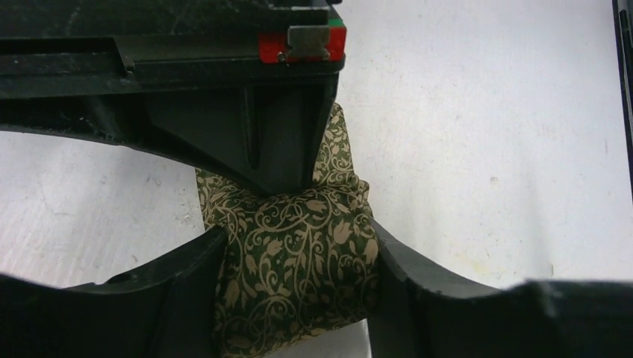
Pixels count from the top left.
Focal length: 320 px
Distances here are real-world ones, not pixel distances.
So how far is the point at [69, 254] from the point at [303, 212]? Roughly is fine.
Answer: 11 cm
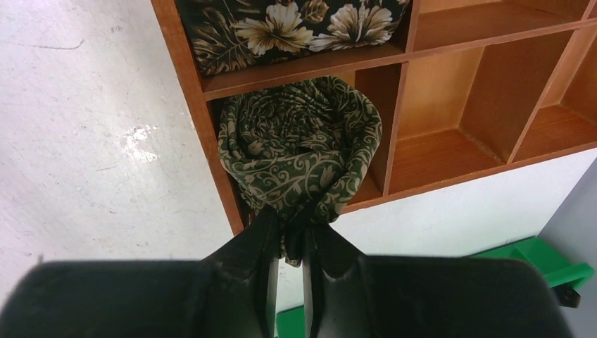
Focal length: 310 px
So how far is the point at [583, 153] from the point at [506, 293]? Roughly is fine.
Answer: 37 cm
